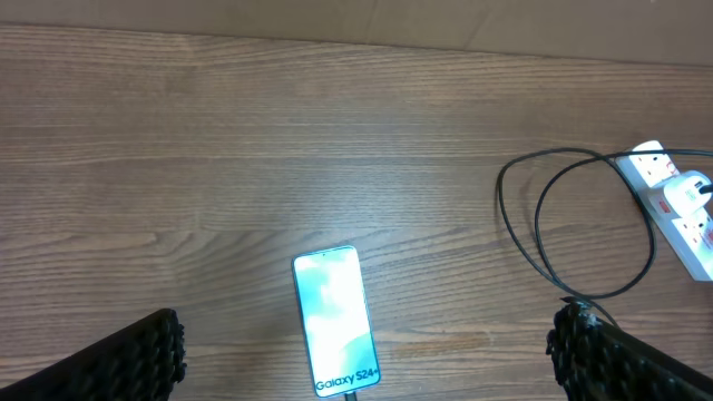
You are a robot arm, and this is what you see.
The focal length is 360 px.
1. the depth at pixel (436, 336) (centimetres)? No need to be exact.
44 cm
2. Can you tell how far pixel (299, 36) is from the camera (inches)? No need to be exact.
19 in
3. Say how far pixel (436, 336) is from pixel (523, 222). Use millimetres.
193 mm
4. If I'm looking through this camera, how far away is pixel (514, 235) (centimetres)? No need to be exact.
48 cm
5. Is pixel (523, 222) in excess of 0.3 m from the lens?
yes
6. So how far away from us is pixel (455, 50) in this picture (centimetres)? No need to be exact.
52 cm
